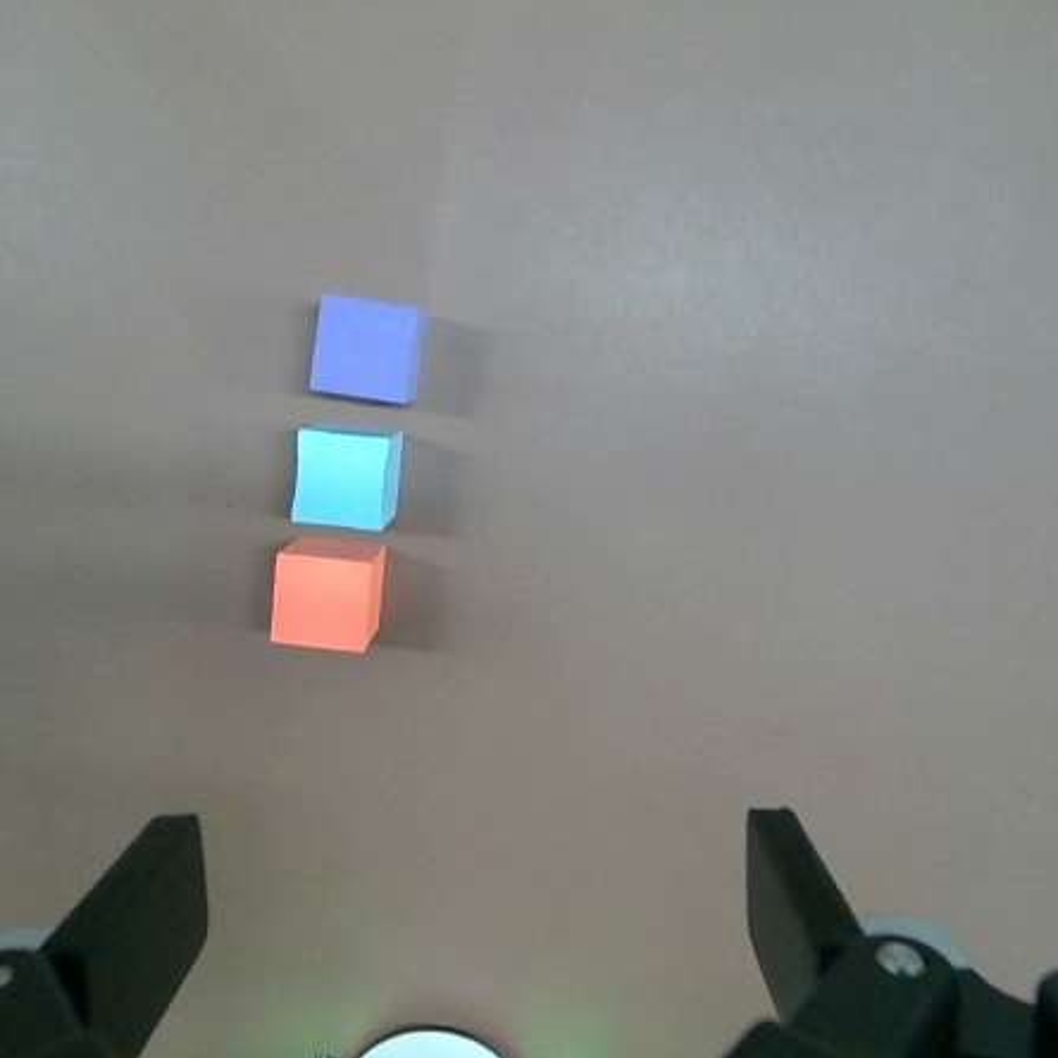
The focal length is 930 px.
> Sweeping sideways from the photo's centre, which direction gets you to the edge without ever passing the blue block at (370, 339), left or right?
right
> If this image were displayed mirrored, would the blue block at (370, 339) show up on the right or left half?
right
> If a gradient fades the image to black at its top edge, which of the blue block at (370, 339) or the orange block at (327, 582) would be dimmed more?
the blue block
